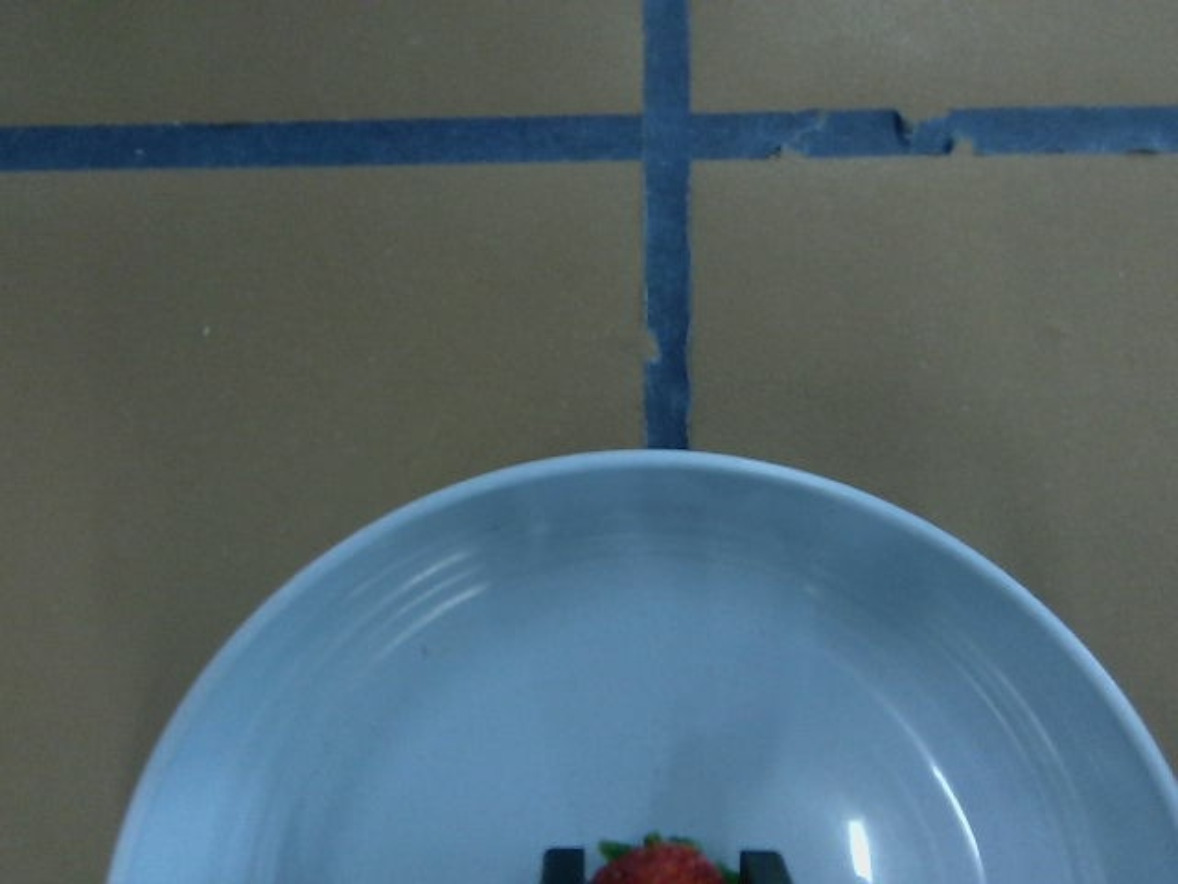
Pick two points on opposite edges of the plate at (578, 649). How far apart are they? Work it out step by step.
Actual size: about 15.7 cm
Opposite edges: (208, 667), (1099, 667)
Size in pixels = 1099 - 208 = 891 px
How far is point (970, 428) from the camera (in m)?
0.172
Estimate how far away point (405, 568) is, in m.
0.159
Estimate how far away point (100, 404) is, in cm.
18.1
